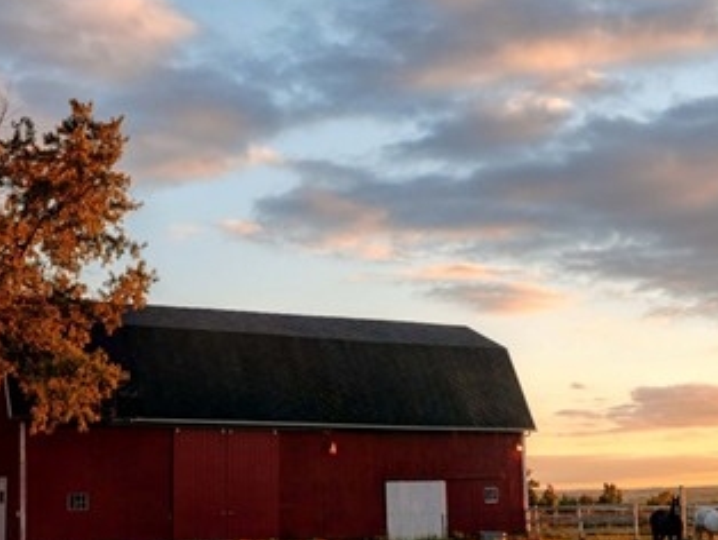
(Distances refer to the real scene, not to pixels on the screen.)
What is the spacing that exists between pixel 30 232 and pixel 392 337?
18.7 meters

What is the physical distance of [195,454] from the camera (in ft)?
130

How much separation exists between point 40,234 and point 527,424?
836 inches

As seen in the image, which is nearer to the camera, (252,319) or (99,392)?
(99,392)

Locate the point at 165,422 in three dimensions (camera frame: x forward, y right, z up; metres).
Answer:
(38.95, -6.02, -4.74)

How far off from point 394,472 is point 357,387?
10.7 feet

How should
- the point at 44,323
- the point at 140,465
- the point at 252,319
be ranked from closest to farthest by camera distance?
the point at 44,323 → the point at 140,465 → the point at 252,319

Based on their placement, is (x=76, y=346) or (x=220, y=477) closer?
(x=76, y=346)

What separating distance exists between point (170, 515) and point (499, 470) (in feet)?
42.9

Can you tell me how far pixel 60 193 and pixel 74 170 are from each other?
26.9 inches

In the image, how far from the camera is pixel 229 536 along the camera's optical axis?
129 ft

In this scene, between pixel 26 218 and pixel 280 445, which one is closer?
pixel 26 218

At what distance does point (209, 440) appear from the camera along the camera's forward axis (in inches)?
1572

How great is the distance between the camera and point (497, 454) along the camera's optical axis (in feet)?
150

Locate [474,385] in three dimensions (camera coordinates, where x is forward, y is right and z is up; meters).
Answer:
(46.98, 4.33, -4.34)

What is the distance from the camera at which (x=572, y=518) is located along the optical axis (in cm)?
4704

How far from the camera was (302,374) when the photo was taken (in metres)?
43.6

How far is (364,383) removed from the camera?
44.5 metres

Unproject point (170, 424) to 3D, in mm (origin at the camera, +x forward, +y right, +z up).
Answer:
(39198, -5910, -4840)

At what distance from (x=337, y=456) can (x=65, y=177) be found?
14701mm

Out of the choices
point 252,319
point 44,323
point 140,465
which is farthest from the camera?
point 252,319

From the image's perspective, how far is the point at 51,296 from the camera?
33.1 m

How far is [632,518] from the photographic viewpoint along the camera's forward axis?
4453 cm
